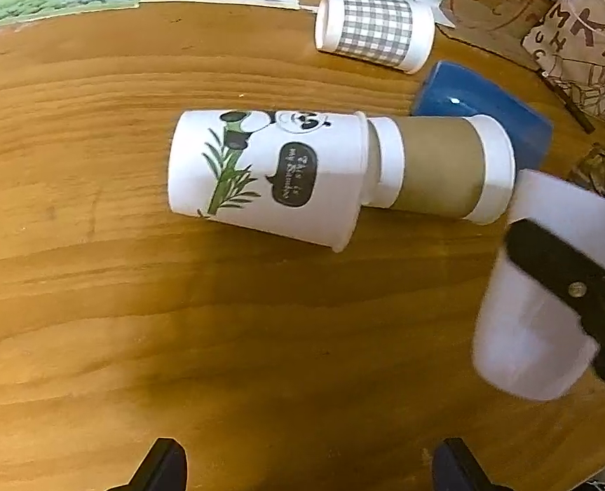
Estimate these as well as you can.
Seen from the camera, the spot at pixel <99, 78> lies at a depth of 26.2 cm.
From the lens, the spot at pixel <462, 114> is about 28.5 cm away.
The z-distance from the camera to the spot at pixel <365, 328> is 21.6 cm.
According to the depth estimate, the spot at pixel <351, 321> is 21.5 cm from the camera.
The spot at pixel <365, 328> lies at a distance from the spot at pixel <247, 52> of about 23.5 cm.
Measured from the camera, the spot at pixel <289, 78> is 31.1 cm away.
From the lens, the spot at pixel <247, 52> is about 31.7 cm away.
